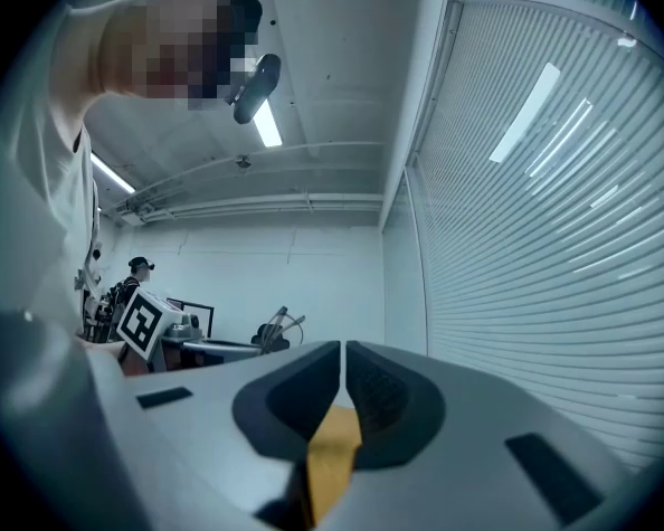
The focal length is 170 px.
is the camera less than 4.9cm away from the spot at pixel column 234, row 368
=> No
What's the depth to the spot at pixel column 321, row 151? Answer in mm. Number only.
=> 2250
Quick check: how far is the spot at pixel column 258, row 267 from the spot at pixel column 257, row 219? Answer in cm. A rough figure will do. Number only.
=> 95
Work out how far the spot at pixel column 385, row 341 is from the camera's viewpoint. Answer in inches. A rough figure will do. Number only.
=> 70
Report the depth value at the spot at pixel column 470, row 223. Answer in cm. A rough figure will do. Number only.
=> 48
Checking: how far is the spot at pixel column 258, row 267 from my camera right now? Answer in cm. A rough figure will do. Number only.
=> 255
